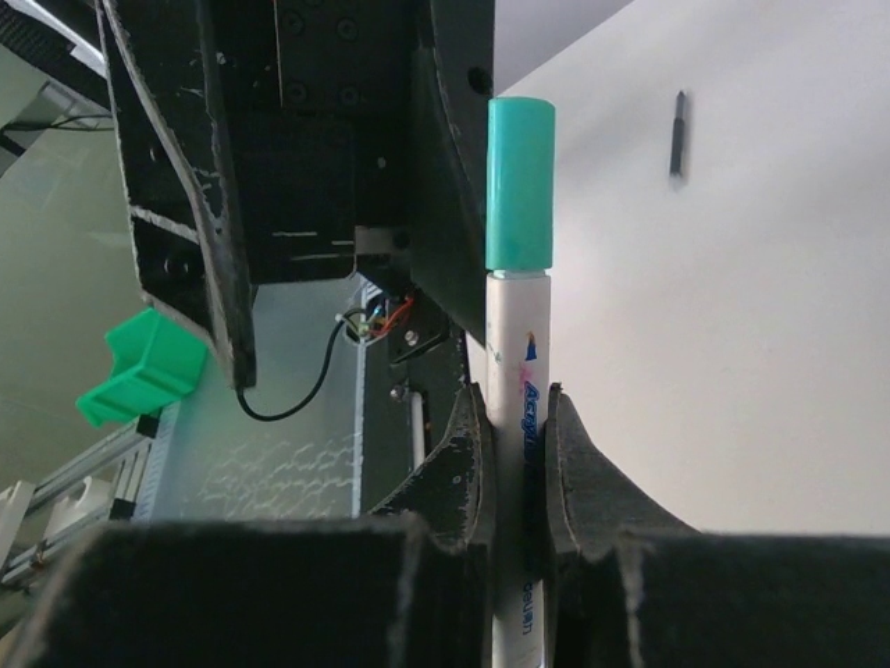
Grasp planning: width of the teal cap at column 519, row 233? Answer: Something like 0.5 inches.
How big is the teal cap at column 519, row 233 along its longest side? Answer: It's about 1.2 inches long.
